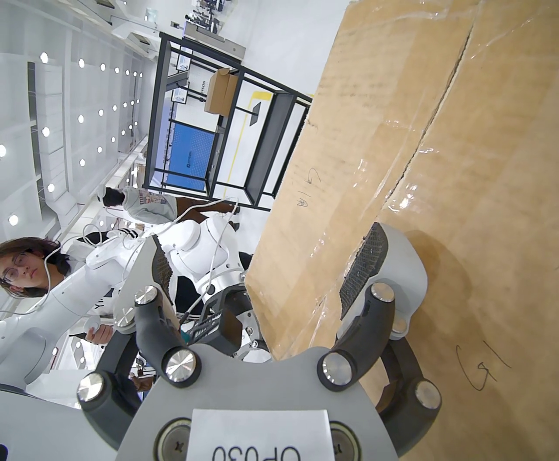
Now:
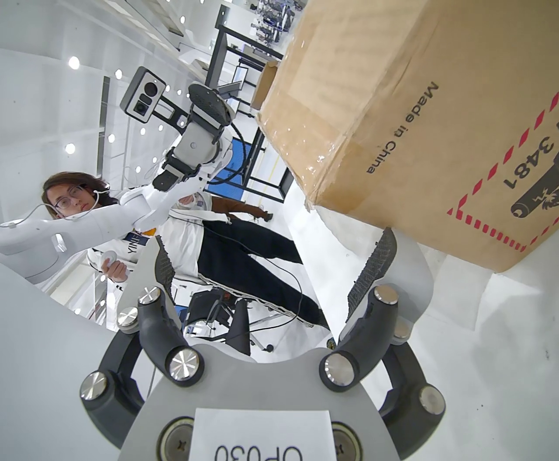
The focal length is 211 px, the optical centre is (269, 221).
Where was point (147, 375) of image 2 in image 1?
hidden
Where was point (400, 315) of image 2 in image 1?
on the gripper
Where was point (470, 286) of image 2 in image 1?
hidden
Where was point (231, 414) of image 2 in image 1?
on the gripper
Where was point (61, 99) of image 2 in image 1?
out of view
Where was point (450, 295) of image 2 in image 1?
hidden
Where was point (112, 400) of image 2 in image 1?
on the gripper
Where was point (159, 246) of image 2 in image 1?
on the gripper
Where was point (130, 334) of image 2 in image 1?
on the gripper
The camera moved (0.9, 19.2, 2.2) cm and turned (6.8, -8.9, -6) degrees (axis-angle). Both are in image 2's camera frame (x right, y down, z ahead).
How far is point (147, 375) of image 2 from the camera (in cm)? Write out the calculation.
Match in image 1: hidden, so can't triangulate
Depth ~ 29.4 cm
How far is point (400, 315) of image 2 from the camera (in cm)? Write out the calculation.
Match in image 1: it moves with the camera, so can't triangulate
Depth ~ 7.8 cm
